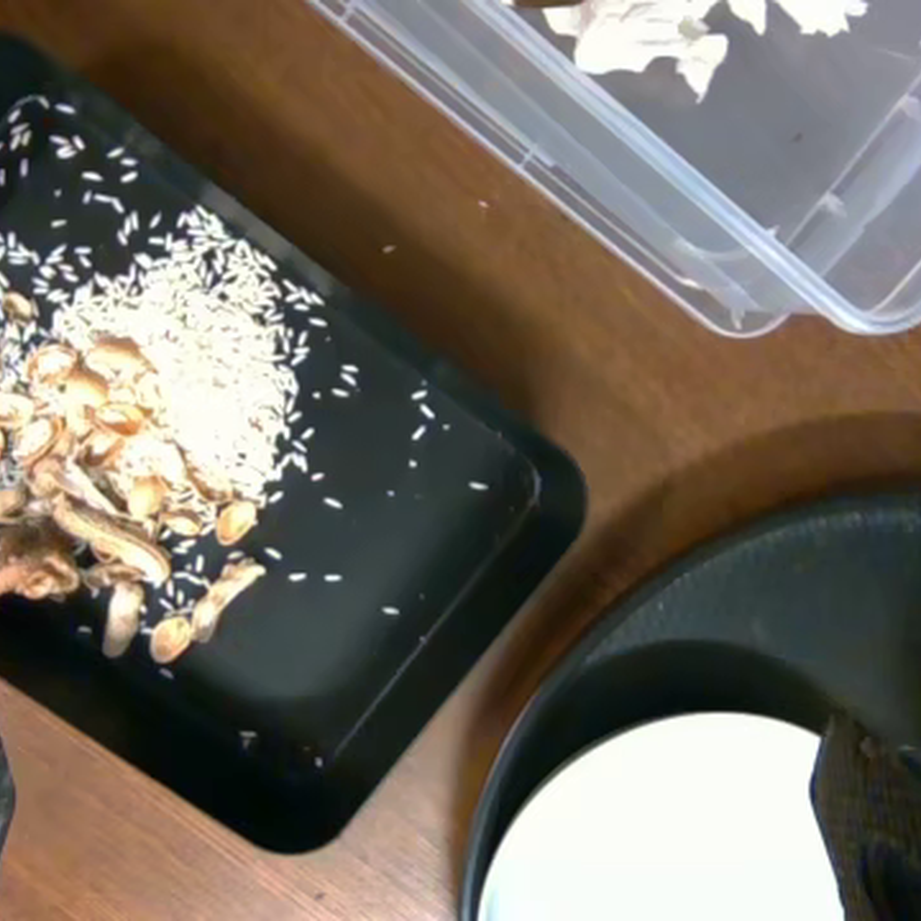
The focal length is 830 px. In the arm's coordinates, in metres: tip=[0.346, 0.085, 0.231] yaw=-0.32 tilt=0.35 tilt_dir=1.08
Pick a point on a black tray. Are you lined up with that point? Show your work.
Black tray: at (272, 727)
Where the gripper would land: (380, 481)
Error right in the picture ≈ -0.045 m
Error up in the picture ≈ -0.105 m
Picture right, in the arm's axes = (cos(yaw), sin(yaw)) = (cos(-0.32), sin(-0.32)) = (0.949, -0.315)
Picture up, in the arm's axes = (-sin(yaw), cos(yaw)) = (0.315, 0.949)
Move = error right * picture right + error up * picture up = -0.045 * (0.949, -0.315) + (-0.105) * (0.315, 0.949) = (-0.076, -0.085) m
New position = tip + move = (0.346, 0.085) + (-0.076, -0.085) = (0.270, 0.000) m
Length of the move = sqrt((-0.076)^2 + (-0.085)^2) = 0.114 m
Lined up (within 0.02 m)? 0.114 >= 0.02, so no
